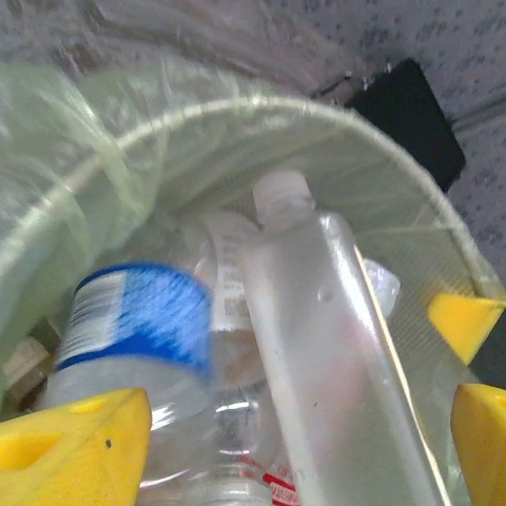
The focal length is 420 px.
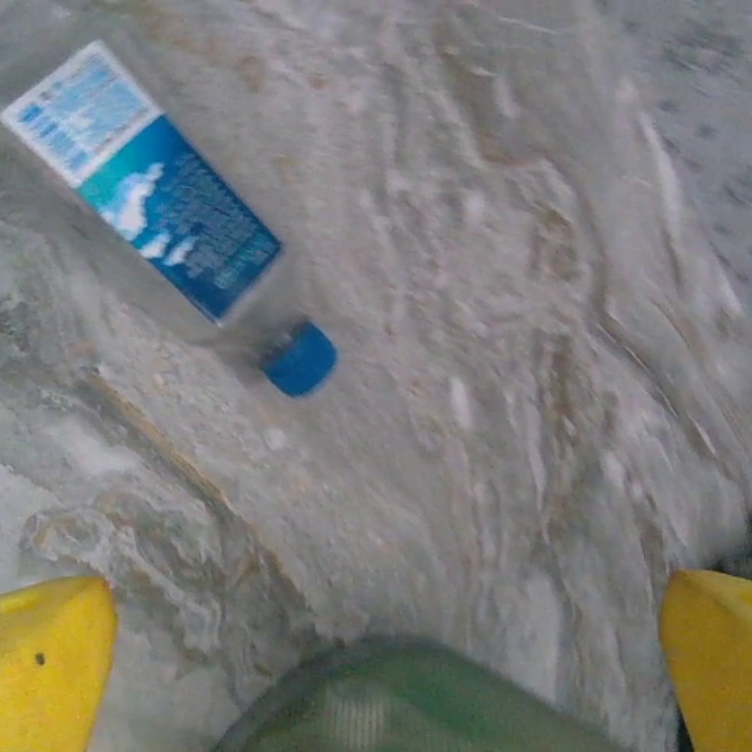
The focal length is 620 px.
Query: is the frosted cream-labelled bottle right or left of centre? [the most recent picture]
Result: left
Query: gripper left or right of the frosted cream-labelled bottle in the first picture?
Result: left
